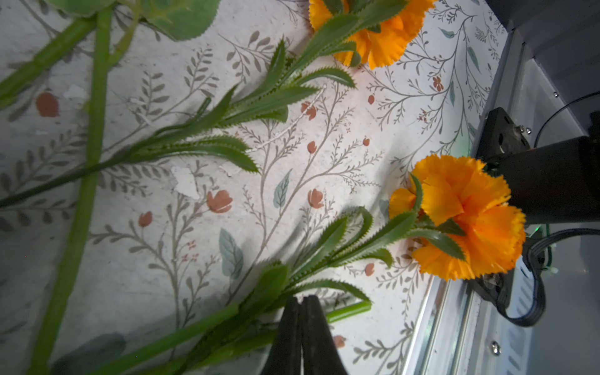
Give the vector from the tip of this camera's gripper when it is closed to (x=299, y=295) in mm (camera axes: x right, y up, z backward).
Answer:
(0, -6, -22)

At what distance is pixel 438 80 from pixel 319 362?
25.4 cm

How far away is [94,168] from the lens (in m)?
0.09

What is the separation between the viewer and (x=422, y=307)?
0.15 m

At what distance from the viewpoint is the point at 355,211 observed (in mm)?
143

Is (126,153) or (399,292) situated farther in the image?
(399,292)

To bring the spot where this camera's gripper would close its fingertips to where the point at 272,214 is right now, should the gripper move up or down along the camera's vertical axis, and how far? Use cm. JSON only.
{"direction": "up", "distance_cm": 3.6}

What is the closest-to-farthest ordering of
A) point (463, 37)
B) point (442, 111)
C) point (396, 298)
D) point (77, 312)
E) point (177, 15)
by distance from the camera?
1. point (77, 312)
2. point (177, 15)
3. point (396, 298)
4. point (442, 111)
5. point (463, 37)

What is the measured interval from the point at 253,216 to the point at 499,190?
0.471ft

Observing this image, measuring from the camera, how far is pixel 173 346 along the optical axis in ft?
0.30

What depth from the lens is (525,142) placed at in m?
0.25

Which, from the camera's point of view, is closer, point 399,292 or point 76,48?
point 76,48

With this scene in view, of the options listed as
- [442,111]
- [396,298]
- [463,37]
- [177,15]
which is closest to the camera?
[177,15]

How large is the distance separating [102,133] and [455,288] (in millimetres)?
247

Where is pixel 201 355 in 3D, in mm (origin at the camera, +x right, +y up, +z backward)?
(-44, -70, -93)

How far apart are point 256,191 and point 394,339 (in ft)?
0.41

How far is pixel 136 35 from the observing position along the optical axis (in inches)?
4.29

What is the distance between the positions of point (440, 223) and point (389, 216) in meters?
0.03

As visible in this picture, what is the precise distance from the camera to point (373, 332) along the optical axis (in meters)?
0.13

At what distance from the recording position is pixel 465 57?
0.805 ft

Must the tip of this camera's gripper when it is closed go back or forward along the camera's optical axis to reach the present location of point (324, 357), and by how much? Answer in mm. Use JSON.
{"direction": "back", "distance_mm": 34}

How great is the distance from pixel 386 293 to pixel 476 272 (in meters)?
0.05

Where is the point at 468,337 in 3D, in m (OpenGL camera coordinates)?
(0.131, -0.110, -0.163)

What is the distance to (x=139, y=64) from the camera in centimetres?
10.7

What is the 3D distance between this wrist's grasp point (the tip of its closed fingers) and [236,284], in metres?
0.03

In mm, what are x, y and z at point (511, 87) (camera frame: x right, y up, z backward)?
(286, 127, -284)
